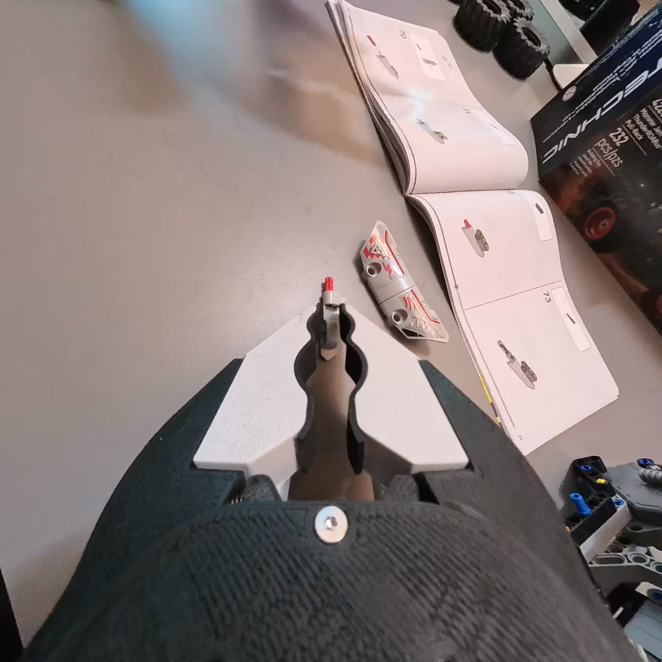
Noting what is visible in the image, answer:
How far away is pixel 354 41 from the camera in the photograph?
23.2 centimetres

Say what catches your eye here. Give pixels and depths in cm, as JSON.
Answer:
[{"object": "open instruction booklet", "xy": [501, 286], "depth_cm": 20.8}, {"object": "grey worktop", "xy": [143, 214], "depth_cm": 14.2}, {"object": "red pin", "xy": [329, 284], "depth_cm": 15.8}]

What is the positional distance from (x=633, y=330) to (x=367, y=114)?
30.3 centimetres

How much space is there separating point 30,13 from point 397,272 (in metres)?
0.246

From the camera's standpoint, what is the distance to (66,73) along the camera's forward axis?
0.488 ft

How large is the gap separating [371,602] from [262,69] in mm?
278

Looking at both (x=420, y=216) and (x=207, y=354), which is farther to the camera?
(x=420, y=216)

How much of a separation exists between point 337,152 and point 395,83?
0.107m

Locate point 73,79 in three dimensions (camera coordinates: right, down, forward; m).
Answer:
(-0.138, -0.135, 0.149)

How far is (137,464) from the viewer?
0.062 m

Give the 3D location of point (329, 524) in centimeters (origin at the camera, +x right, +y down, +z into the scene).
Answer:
(0.0, 3.7, 5.2)

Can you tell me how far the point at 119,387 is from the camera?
4.67 inches

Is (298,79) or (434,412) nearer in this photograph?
(434,412)

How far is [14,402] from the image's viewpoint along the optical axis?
106 mm

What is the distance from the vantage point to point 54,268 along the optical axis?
12.3 cm

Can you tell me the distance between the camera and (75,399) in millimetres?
112

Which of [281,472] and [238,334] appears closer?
[281,472]

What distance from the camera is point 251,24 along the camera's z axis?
0.204m
